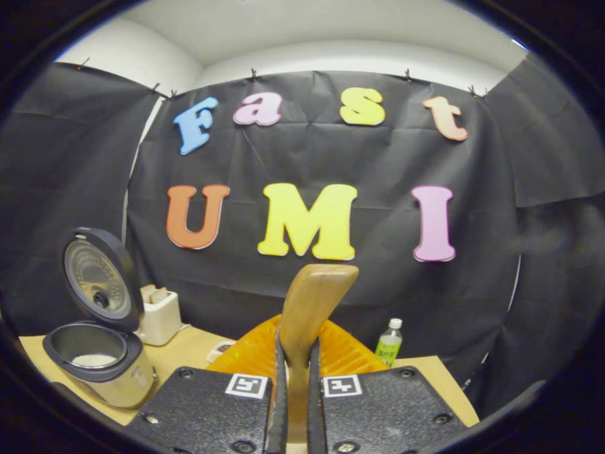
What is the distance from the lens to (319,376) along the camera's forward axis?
0.07 meters

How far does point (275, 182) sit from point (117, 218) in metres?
0.84

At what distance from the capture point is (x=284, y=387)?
0.06 metres

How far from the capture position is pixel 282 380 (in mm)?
65

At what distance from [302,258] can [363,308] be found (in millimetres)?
304

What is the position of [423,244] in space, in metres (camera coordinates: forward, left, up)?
(0.688, -0.433, -0.070)

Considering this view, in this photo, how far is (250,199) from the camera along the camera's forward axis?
0.85 m

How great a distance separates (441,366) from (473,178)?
807mm

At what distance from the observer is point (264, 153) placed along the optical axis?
86.8 cm

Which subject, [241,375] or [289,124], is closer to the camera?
[241,375]

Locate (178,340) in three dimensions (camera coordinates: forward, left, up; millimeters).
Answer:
(550, 419, -436)

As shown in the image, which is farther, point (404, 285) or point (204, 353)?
point (404, 285)

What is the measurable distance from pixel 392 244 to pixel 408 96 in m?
0.83

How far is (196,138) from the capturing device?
925 millimetres

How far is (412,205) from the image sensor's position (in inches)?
28.56

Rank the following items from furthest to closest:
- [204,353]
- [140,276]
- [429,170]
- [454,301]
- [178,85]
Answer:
1. [178,85]
2. [140,276]
3. [429,170]
4. [454,301]
5. [204,353]

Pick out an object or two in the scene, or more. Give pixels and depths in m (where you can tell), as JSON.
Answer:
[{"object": "rice cooker", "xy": [96, 362]}, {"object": "bench", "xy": [180, 351], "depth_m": 0.485}, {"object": "wooden spoon", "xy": [311, 308], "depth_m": 0.094}]

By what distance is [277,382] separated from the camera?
0.06m
